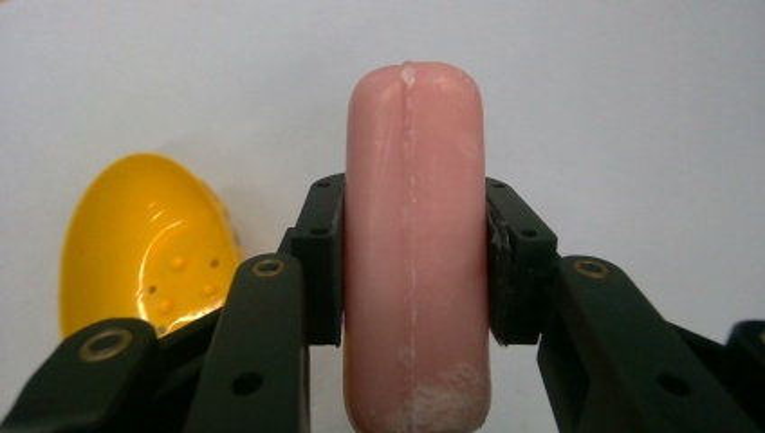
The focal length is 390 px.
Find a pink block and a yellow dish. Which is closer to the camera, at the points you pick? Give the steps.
Pink block: at (417, 388), depth ≈ 7.6 cm
Yellow dish: at (150, 257), depth ≈ 19.0 cm
Depths: 7.6 < 19.0
Closer to the camera: pink block
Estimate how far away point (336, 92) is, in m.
0.253
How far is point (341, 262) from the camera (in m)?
0.089
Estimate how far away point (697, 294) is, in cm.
22.3
